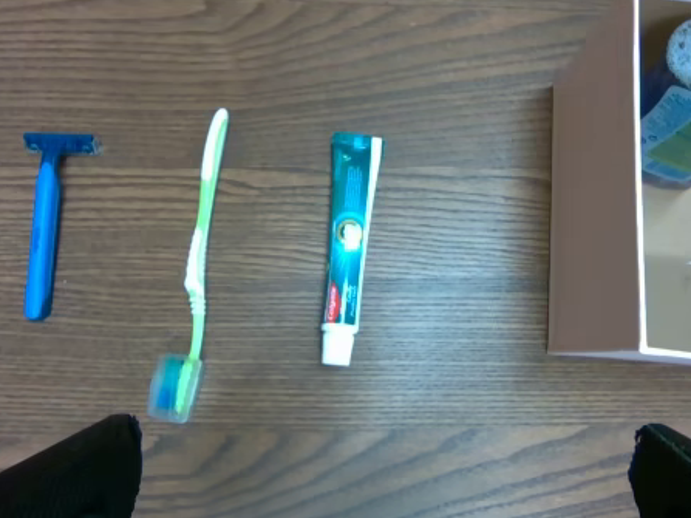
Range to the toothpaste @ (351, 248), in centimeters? The depth is 29.6 cm.
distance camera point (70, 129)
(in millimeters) 331 mm from the camera.
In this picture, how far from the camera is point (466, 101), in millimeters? Around 333 mm.
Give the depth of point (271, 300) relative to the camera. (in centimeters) Approximately 30.8 cm.
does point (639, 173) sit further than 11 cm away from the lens Yes.
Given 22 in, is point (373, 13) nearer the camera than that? Yes.
